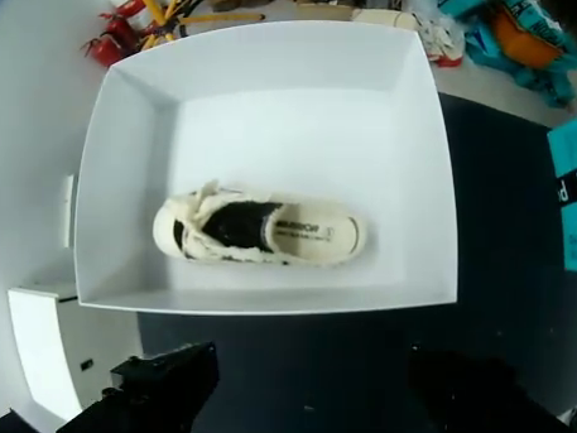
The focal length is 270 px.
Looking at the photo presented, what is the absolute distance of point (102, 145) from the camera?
0.880ft

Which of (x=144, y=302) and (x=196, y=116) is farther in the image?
(x=196, y=116)

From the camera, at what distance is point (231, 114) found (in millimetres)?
374

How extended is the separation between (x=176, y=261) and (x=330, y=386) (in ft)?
0.917

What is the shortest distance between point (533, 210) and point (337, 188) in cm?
36.0

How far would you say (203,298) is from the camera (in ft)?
0.887

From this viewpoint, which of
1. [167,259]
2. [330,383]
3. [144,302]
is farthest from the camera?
[167,259]

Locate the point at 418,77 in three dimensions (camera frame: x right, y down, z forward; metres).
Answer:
(0.139, -0.163, 0.246)

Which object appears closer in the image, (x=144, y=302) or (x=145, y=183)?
(x=144, y=302)

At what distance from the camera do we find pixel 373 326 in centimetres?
32.0

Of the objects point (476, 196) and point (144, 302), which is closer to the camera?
point (144, 302)

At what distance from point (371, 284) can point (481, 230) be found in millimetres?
196

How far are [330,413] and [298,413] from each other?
0.153 ft

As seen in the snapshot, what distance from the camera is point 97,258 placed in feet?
0.848

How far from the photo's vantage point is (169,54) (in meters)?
0.273

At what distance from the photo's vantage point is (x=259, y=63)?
0.316 meters

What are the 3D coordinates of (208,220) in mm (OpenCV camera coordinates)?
(-89, 3, 292)

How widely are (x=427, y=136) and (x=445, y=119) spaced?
167 mm

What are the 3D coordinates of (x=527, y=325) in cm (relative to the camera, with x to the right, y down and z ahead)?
(41.2, 17.2, 29.4)

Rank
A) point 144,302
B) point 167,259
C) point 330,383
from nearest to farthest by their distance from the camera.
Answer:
1. point 144,302
2. point 330,383
3. point 167,259

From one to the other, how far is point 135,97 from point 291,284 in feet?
1.170

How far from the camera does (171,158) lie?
37.3 centimetres

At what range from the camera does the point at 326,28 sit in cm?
24.8
